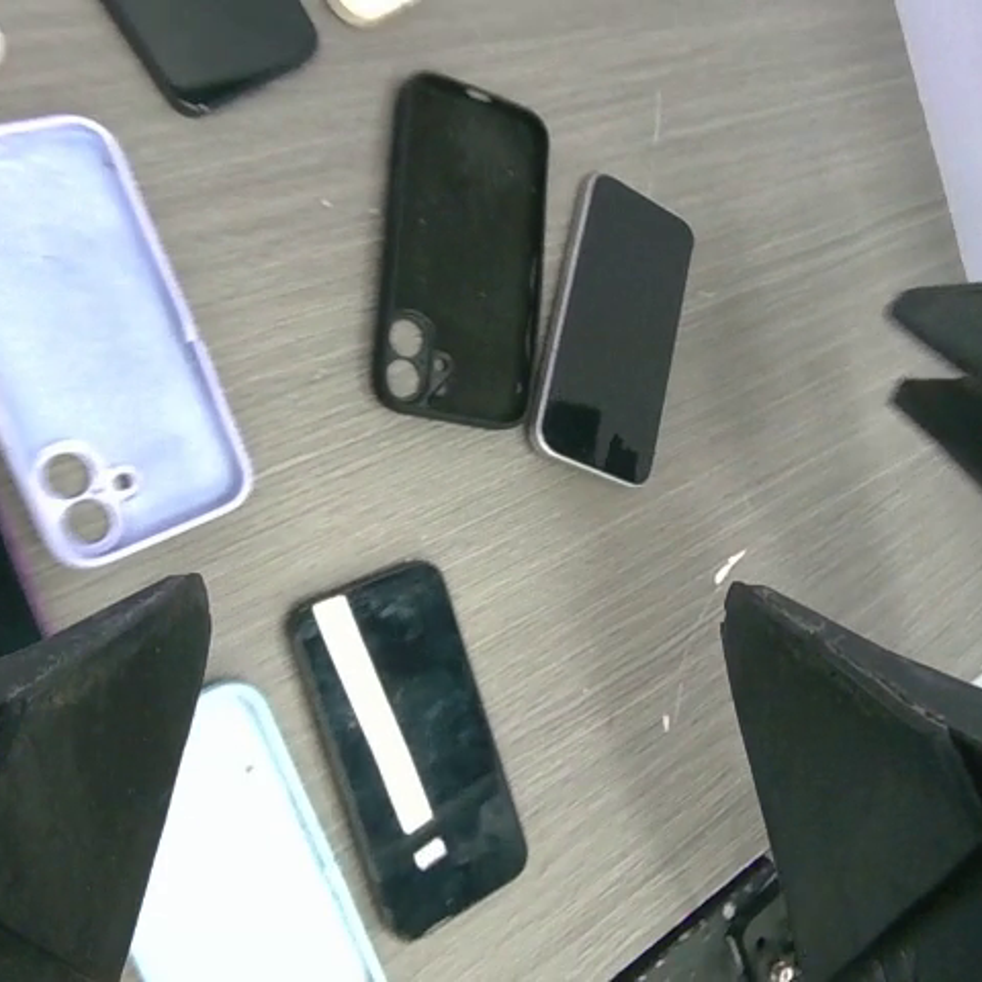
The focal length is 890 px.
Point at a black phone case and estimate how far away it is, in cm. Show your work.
Position in the image: (475, 393)
Opposite edges: (447, 420), (477, 90)
Size in the image = sqrt((477 - 447)**2 + (420 - 90)**2) = 331 px
Physical size ~ 15.3 cm
Distance = focal length * physical size / size in the image = 890 * 15.3 / 331 = 41.1 cm
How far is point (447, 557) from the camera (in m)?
0.387
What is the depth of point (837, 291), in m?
0.528
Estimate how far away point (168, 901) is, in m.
0.319
